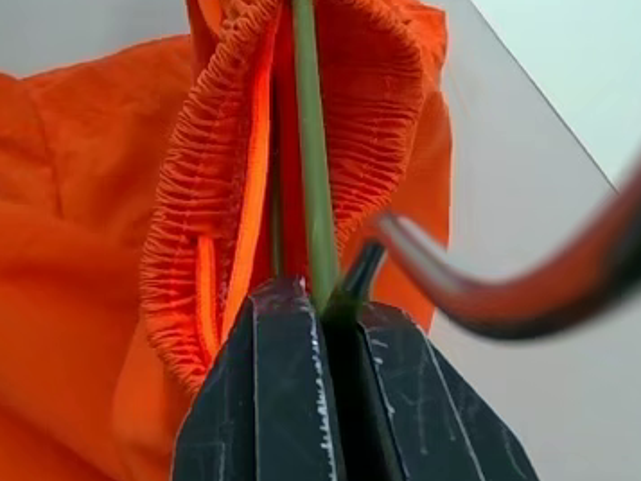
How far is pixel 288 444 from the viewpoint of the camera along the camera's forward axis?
62mm

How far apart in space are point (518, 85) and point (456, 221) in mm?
110

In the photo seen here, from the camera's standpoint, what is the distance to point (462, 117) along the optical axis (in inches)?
14.51

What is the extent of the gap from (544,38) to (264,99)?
33.3 cm

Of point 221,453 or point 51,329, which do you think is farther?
point 51,329

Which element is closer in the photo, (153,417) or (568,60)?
(153,417)

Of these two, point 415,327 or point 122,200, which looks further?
point 122,200

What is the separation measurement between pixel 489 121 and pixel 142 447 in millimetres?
283

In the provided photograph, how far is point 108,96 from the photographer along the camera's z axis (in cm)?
30.4

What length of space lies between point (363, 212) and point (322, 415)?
0.083m

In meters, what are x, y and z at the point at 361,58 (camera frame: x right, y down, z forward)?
(0.008, -0.035, 0.139)

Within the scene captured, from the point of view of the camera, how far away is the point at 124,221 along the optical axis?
275 mm

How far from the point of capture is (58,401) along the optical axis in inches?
8.89

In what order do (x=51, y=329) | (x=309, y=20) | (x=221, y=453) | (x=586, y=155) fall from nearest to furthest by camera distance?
(x=221, y=453)
(x=309, y=20)
(x=51, y=329)
(x=586, y=155)

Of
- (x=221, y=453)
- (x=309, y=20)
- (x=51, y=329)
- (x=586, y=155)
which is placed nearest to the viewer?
(x=221, y=453)

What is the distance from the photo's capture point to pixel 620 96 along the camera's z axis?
0.403 m

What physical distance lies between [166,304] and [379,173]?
5.1 centimetres

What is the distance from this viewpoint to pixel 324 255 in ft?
0.317

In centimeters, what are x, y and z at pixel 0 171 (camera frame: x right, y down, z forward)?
(-13.0, -2.8, 28.1)

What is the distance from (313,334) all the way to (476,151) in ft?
0.977

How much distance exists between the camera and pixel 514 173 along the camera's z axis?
14.06 inches

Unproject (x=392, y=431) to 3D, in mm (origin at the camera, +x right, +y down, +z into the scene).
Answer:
(6, 17, 64)

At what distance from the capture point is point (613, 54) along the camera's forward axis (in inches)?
16.60
